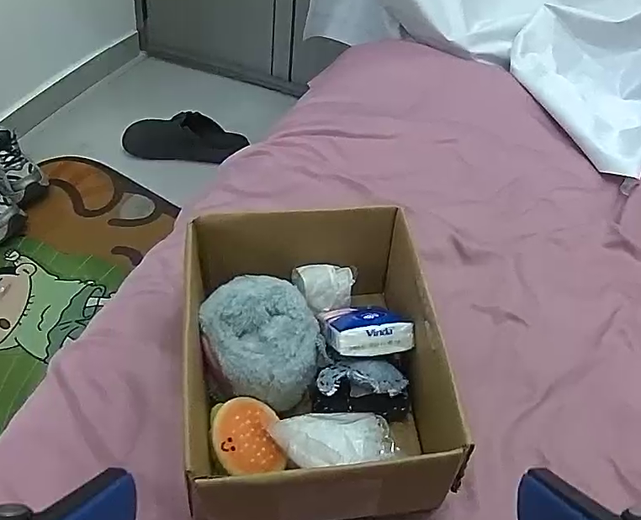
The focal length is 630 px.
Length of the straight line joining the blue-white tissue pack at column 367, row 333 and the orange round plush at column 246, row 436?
Around 10.1 cm.
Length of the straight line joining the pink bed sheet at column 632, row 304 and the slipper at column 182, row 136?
Around 105.9 cm.
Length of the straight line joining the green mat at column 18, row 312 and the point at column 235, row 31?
Around 92.9 cm.
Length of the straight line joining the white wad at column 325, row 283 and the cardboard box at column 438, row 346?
Around 12.1 cm.
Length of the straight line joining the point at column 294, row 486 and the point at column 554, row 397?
Around 23.4 cm.
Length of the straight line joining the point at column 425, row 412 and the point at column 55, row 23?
Around 143.1 cm.
